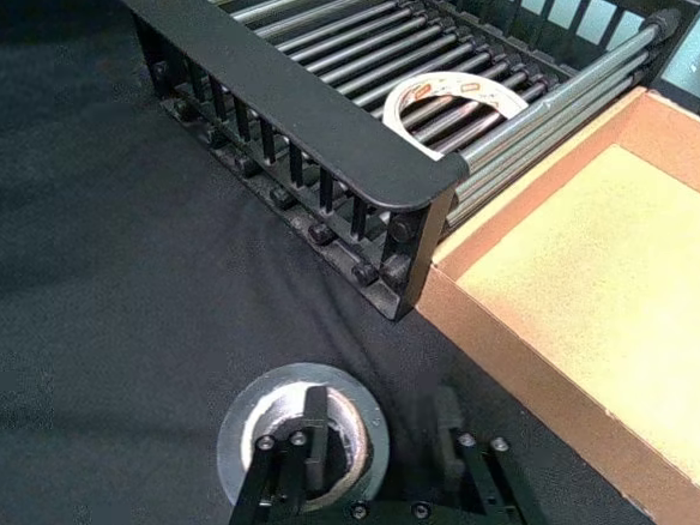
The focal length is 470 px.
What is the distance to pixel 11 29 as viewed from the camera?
35.2cm

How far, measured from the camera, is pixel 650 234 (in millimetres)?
257

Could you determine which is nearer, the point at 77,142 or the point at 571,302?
the point at 571,302

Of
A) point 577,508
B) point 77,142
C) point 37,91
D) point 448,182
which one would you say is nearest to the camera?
point 448,182

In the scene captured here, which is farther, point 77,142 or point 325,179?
point 77,142

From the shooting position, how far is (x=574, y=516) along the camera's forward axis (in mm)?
172

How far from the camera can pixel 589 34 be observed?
1.261 ft

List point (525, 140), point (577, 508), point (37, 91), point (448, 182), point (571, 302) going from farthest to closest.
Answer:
point (37, 91)
point (571, 302)
point (525, 140)
point (577, 508)
point (448, 182)

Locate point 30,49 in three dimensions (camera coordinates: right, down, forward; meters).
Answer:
(-0.225, -0.150, 0.337)

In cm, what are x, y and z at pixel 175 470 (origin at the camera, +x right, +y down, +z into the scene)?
(-6.5, 7.8, 17.7)

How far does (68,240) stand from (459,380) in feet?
0.661

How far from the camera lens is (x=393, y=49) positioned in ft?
1.103

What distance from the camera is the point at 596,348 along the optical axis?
0.213 meters

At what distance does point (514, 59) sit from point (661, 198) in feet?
0.471

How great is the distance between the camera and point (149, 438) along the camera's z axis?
18.4 centimetres

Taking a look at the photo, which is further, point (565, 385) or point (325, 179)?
point (325, 179)

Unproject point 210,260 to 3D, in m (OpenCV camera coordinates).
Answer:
(-0.069, -0.001, 0.235)

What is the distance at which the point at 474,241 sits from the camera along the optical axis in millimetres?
214

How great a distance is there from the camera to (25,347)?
20.4cm

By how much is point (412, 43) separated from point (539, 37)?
0.091m

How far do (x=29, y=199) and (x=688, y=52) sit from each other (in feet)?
1.491

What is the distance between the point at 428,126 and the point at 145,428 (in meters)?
0.226

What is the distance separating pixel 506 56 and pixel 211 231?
0.815 ft
